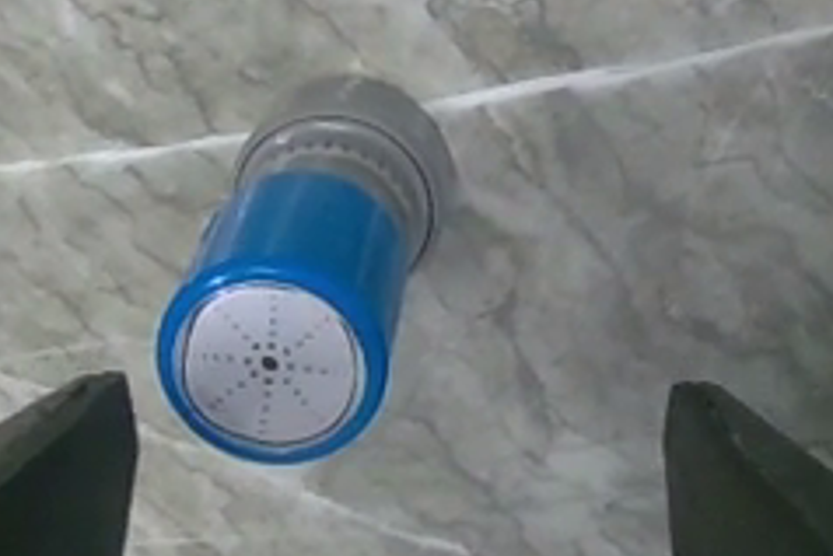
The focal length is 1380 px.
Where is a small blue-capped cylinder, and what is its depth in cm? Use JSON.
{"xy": [278, 333], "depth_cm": 15.9}
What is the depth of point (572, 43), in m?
0.21
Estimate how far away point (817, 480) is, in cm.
11.1
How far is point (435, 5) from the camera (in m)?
0.21
